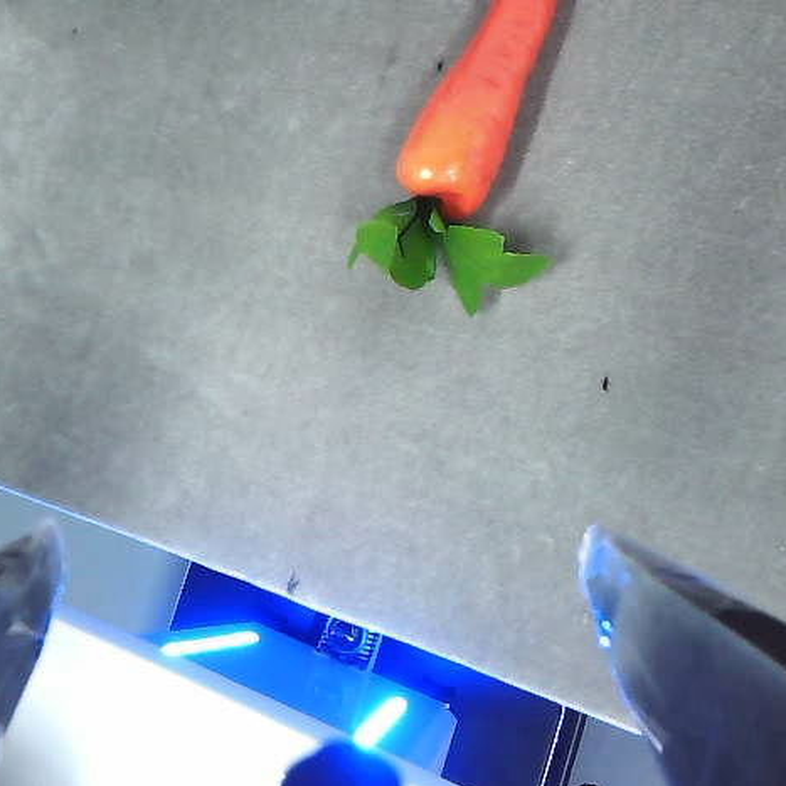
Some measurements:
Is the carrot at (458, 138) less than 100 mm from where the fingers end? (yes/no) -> no
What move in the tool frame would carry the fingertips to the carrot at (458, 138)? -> right by 53 mm / up by 60 mm / forward by 209 mm
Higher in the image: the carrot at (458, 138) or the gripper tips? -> the carrot at (458, 138)
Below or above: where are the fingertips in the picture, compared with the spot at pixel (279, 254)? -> below
